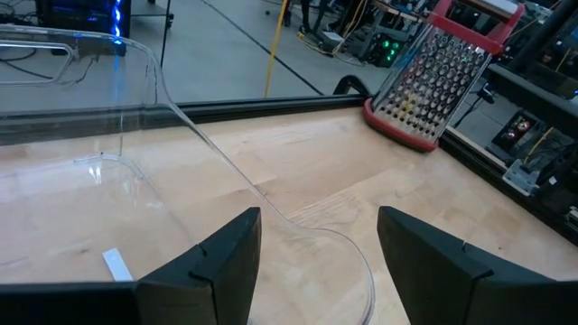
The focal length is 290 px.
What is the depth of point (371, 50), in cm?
448.9
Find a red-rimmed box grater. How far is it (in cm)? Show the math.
Position in the image: (408, 112)
Endpoints: (414, 43), (474, 83)
Size in pixels = sqrt((474 - 414)^2 + (83 - 43)^2) = 72 px
Real size: about 11.8 cm
Distance from the camera = focal length * real size / size in pixels = 290 * 11.8 / 72 = 47.5 cm
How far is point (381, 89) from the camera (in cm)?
52.9
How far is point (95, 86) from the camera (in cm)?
24.4
